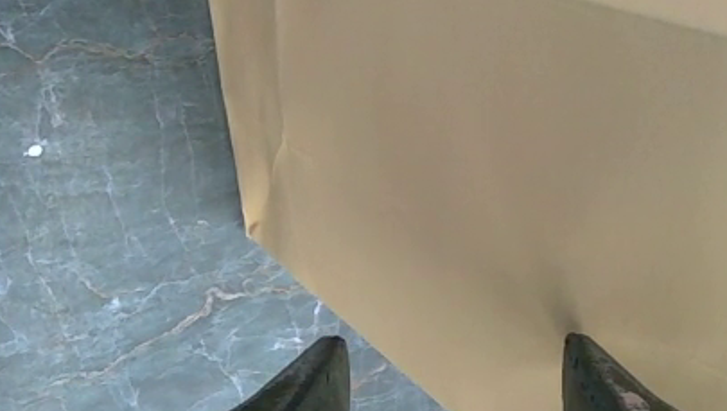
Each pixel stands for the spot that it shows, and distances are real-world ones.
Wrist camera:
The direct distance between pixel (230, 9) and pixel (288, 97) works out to 0.034 metres.
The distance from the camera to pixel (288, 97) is 0.231 metres.
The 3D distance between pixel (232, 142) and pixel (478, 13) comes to 0.136 metres.
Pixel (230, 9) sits 0.242 metres from the camera.
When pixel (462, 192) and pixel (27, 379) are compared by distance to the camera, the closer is pixel (462, 192).
